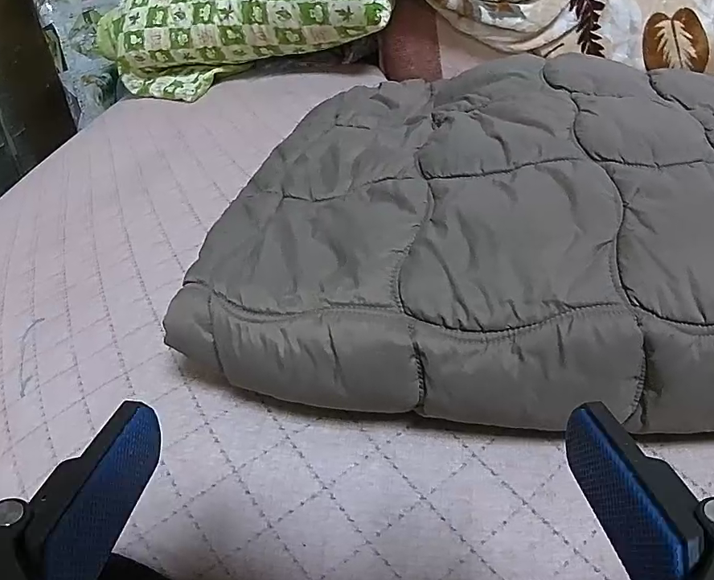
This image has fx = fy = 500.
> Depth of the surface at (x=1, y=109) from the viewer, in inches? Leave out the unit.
34
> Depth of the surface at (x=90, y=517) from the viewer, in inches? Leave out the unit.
3
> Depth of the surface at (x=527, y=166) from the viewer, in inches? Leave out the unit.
10
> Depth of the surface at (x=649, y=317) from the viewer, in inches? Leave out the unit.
7
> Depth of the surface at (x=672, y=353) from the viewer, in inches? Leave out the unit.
7
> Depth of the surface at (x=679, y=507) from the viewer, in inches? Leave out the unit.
3
